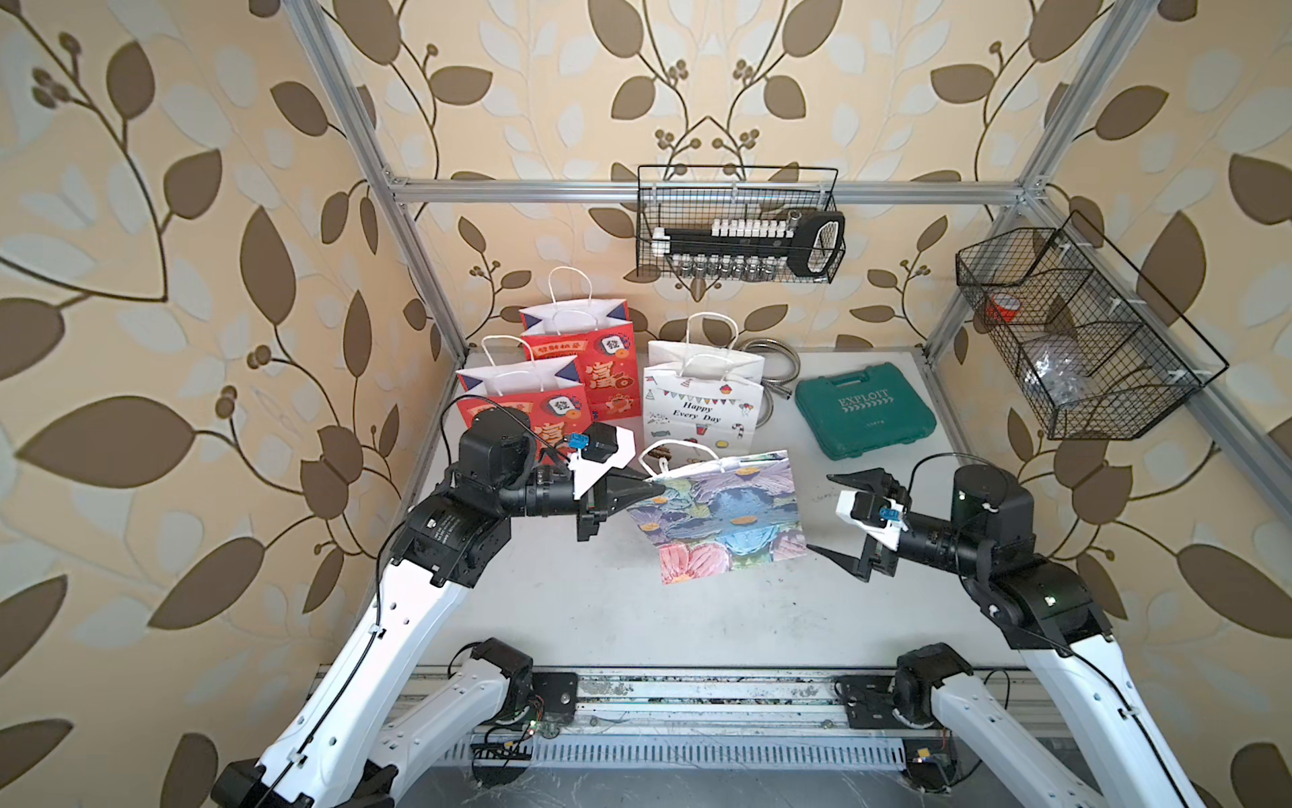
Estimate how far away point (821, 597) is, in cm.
85.3
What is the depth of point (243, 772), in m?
0.377
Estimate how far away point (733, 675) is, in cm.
78.3
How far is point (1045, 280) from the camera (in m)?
0.855
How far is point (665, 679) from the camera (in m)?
0.785
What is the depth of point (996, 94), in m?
0.816
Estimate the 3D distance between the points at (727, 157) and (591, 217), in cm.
28.4
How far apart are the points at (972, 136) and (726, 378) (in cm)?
60.8
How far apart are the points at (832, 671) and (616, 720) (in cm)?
34.8
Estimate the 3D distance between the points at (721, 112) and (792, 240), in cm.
24.7
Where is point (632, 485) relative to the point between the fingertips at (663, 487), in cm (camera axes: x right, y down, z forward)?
-3.4, -0.9, -3.1
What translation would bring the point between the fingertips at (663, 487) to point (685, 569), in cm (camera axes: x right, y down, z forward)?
3.1, 13.7, 11.6
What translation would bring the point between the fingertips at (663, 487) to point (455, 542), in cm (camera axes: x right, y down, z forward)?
-18.9, 2.6, -13.3
